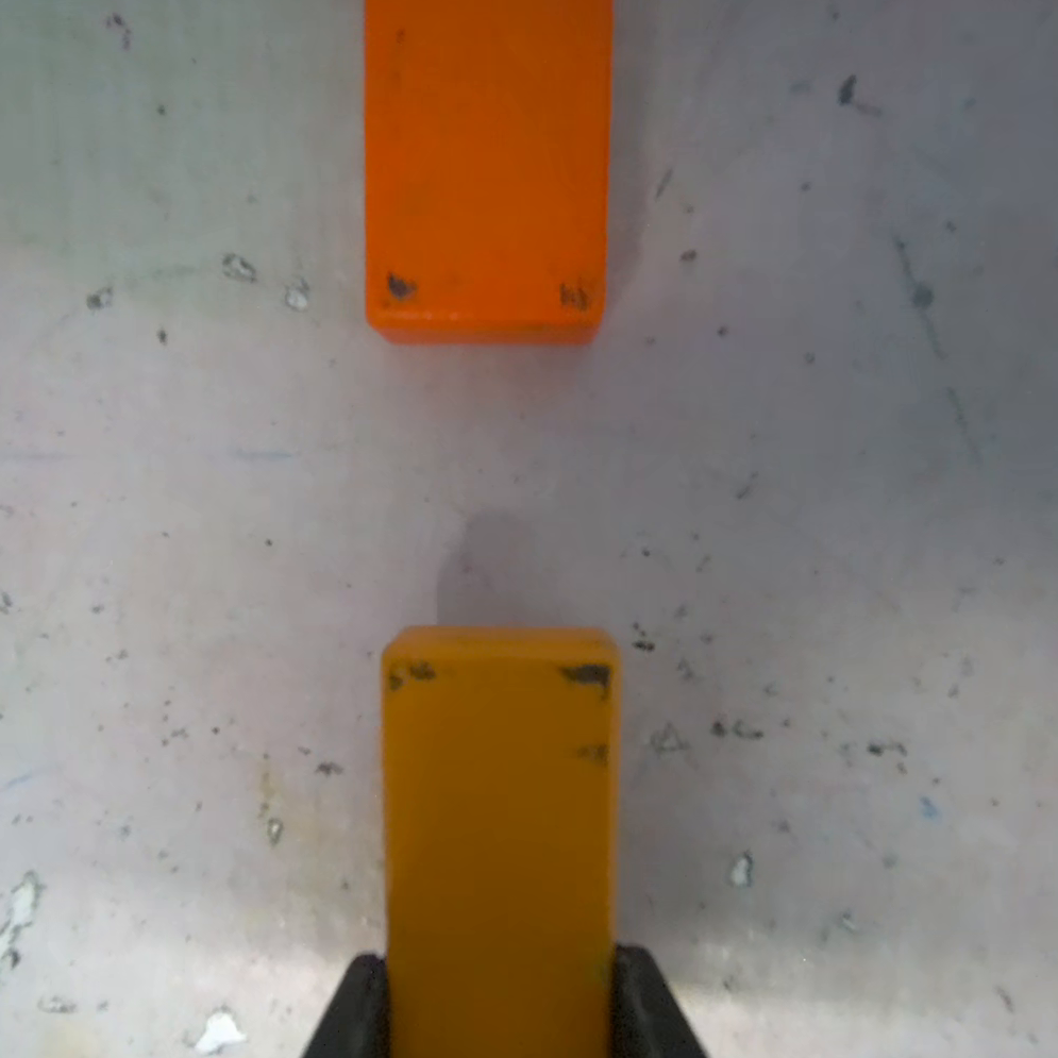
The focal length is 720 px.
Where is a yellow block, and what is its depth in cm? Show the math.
Position in the image: (520, 731)
Endpoints: (387, 906), (611, 906)
Apparent size = 611 - 387 = 224 px
True size ~ 2.5 cm
Distance = focal length * true size / apparent size = 720 * 2.5 / 224 = 8.0 cm
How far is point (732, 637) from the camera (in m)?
0.10
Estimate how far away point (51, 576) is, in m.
0.11
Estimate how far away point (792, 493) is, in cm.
9.9
